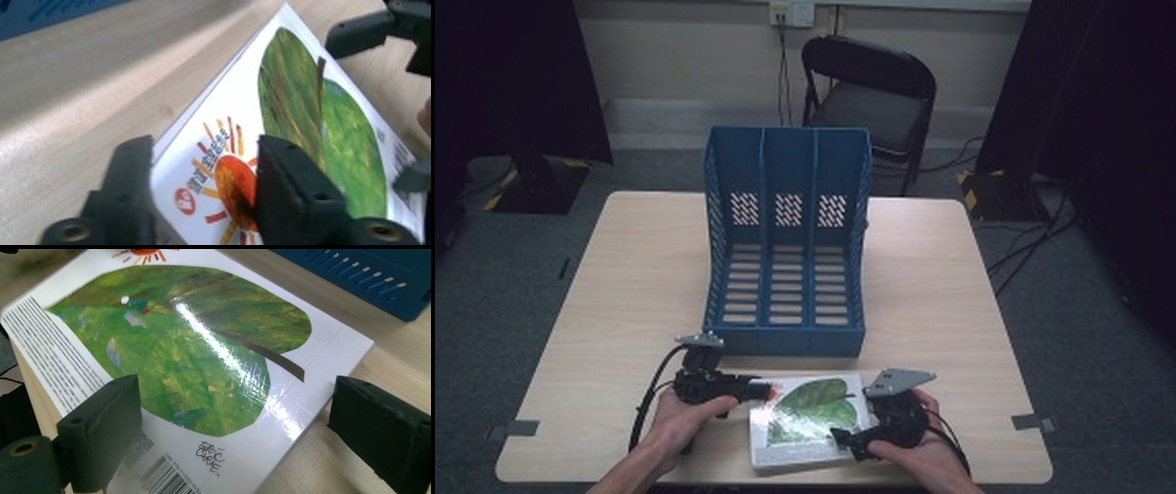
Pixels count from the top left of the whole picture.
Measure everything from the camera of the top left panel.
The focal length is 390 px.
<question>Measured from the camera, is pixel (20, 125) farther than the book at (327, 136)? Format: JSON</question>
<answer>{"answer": false}</answer>
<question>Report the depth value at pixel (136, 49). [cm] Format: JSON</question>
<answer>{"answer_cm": 15.3}</answer>
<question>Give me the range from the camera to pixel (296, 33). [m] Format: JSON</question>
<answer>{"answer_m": 0.225}</answer>
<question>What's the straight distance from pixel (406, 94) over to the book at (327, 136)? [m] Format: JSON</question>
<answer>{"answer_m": 0.205}</answer>
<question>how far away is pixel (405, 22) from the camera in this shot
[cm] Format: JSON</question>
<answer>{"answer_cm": 24.0}</answer>
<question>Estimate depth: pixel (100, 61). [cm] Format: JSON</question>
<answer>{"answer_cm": 13.7}</answer>
